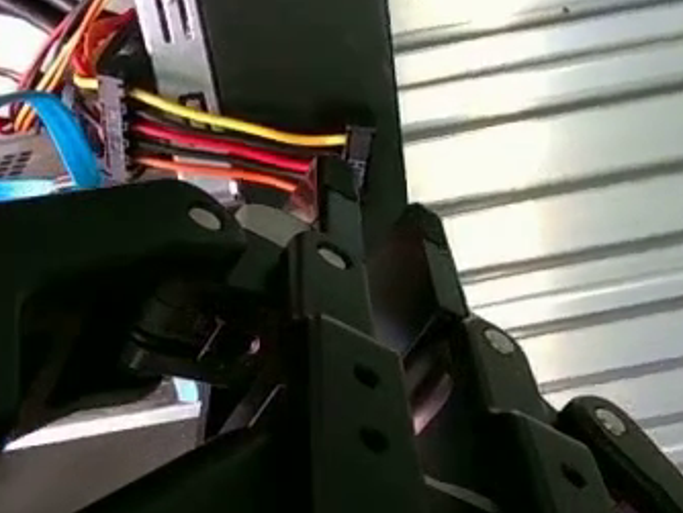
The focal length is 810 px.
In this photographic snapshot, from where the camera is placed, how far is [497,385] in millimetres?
115

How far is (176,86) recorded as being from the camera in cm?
16.7

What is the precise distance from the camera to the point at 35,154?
29.8 cm

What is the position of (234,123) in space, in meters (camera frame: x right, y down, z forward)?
(-0.021, -0.026, 0.160)

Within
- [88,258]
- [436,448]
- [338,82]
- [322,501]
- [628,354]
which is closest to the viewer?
[322,501]

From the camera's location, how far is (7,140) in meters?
0.323

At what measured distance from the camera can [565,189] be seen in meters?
0.389

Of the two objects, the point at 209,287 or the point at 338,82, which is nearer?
the point at 209,287

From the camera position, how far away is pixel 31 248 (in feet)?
0.289

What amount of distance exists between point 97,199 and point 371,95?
3.16 inches

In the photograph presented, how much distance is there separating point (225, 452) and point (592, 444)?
0.194ft

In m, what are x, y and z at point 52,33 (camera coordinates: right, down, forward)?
(-0.091, -0.070, 0.252)

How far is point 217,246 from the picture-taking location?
10.8 cm

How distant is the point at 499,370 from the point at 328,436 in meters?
0.046

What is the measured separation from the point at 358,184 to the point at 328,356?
79 mm

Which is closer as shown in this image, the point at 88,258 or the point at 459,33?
the point at 88,258

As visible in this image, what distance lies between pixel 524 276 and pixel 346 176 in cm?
27.3

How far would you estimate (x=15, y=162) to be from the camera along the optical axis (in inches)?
11.42

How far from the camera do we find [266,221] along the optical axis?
0.434 feet

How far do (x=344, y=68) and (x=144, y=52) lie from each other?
0.041 m

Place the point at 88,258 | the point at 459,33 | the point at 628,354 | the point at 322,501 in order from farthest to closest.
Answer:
1. the point at 628,354
2. the point at 459,33
3. the point at 88,258
4. the point at 322,501

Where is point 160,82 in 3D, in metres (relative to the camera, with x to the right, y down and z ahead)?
(-0.037, -0.036, 0.167)
